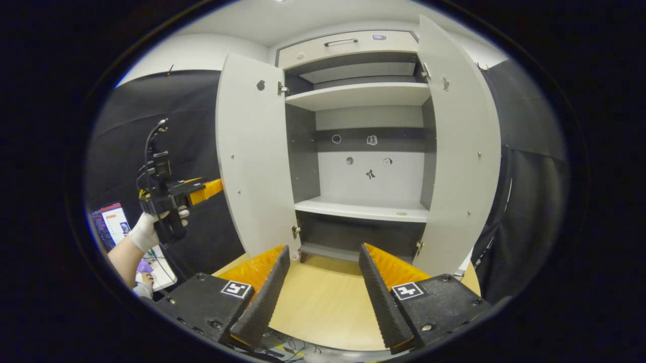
How do the surface at column 358, row 291 and the tall grey shoe cabinet seen at column 363, row 150 compare, which is closer to the camera? Answer: The surface at column 358, row 291.
Work out how far the tall grey shoe cabinet seen at column 363, row 150 is from the wooden desk seen at column 323, row 307. [cm] Roughly is fine. Don't use digits. Answer: Eighty centimetres.
Tell me: the surface at column 367, row 266 or the wooden desk seen at column 323, row 307, which is nearer the camera? Answer: The surface at column 367, row 266.
How much distance separates the camera from the surface at column 267, row 286 (cm)? Roughly is fine. Don't use digits. Answer: Eight centimetres.
How far does the camera sit from the surface at column 205, row 168 (cm)? Roughly is fine. Don't use digits. Answer: Ninety-three centimetres.
What's the distance between the surface at column 243, row 271 and the surface at column 358, row 291 (cm)? Roughly is fine. Don't use digits. Answer: Sixty-four centimetres.
